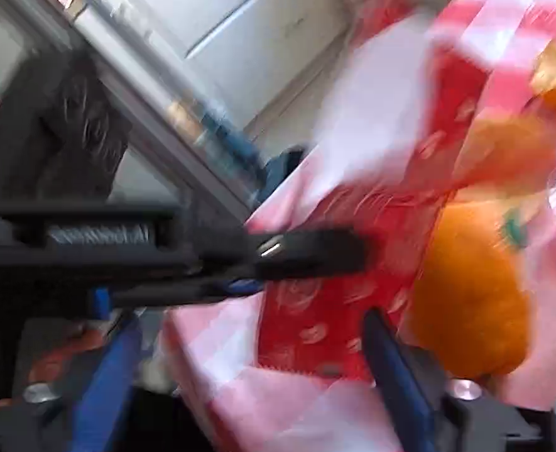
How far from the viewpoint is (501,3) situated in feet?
1.02

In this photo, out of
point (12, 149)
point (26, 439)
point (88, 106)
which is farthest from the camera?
point (88, 106)

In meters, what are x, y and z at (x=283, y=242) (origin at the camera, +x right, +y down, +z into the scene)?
(0.002, 0.006, 0.130)

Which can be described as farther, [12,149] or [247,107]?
[247,107]

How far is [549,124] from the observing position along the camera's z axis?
0.21 meters

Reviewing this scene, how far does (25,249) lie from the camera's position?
8.1cm

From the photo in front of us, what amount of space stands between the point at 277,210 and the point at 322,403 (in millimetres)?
168

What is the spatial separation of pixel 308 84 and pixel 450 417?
1.43 metres

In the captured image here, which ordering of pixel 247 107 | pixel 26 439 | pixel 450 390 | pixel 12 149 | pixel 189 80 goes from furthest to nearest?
pixel 247 107
pixel 189 80
pixel 12 149
pixel 450 390
pixel 26 439

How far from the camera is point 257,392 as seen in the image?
0.720ft

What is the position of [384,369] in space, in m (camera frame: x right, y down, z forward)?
(0.029, 0.039, 0.097)

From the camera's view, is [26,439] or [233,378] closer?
[26,439]

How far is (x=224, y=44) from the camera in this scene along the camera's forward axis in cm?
116.0

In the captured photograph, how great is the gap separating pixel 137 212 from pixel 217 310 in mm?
209

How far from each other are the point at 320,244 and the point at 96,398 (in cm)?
8.6

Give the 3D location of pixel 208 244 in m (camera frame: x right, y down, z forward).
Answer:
(-0.019, 0.005, 0.105)

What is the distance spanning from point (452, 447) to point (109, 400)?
0.266 feet

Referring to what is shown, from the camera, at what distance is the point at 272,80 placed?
1301 mm

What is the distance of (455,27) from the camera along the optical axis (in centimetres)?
33.4

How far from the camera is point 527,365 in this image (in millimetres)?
146

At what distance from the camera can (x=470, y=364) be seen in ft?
0.46

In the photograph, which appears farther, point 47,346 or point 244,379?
point 244,379

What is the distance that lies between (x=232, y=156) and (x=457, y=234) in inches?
31.14
